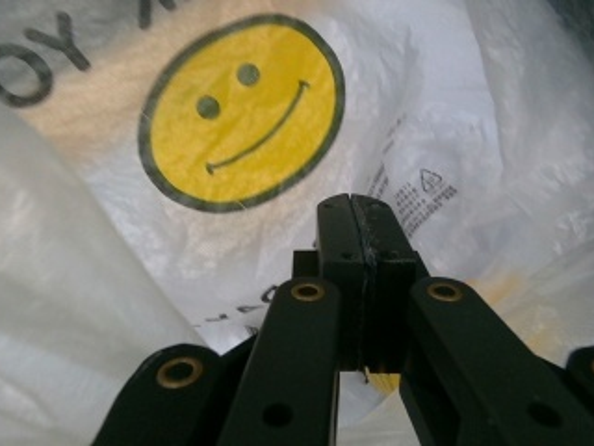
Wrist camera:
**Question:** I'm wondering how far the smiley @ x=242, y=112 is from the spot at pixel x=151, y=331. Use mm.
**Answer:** 127 millimetres

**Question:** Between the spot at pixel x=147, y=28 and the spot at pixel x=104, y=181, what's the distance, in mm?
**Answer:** 79 millimetres

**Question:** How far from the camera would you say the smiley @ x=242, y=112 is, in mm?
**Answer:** 222 millimetres

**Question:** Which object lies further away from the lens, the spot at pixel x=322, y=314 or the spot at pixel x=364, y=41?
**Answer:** the spot at pixel x=364, y=41

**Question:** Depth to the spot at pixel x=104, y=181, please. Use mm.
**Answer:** 201 millimetres

